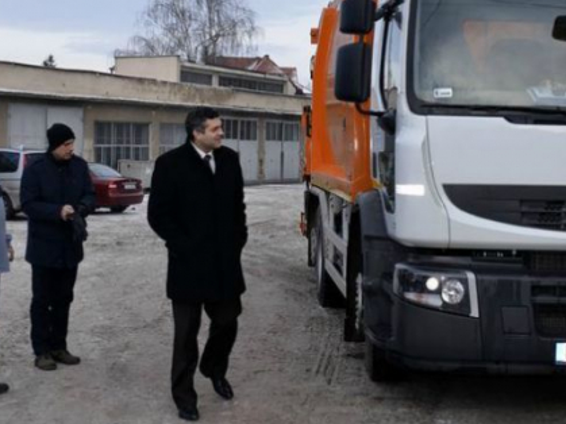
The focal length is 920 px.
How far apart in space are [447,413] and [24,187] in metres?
3.35

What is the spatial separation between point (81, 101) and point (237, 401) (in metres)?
30.1

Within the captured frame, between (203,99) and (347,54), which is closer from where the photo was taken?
(347,54)

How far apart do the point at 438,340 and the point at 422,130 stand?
119 centimetres

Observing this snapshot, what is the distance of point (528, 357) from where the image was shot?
514 cm

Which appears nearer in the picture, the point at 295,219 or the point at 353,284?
the point at 353,284

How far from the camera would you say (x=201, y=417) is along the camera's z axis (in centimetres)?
568

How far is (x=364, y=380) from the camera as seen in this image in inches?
260

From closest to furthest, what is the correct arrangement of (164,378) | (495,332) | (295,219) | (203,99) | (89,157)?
(495,332) → (164,378) → (295,219) → (89,157) → (203,99)

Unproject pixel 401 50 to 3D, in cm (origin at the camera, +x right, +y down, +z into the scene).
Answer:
(72, -98, 552)

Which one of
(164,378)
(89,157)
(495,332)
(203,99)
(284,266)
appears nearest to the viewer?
(495,332)

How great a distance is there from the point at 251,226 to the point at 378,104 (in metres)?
12.3

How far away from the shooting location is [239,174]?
5858 mm

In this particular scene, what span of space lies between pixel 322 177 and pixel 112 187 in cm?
1376

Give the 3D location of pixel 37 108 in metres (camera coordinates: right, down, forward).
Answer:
(-8.68, -3.66, 32.65)

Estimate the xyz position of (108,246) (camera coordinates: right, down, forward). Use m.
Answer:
(-2.79, 0.55, 14.91)

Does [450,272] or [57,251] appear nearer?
[450,272]

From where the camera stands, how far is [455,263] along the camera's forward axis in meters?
5.19

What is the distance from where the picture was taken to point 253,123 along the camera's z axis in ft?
156

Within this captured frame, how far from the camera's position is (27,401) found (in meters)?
6.03

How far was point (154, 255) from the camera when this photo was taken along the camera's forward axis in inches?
541

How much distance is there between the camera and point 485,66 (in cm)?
534

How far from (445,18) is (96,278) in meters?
7.09
